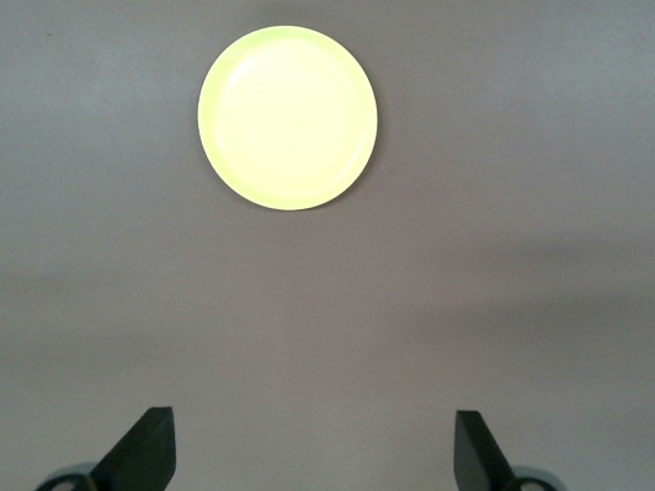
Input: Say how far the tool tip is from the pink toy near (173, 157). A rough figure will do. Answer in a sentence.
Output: I can't spot any pink toy.
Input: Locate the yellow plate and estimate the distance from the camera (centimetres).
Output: (288, 118), 50 cm
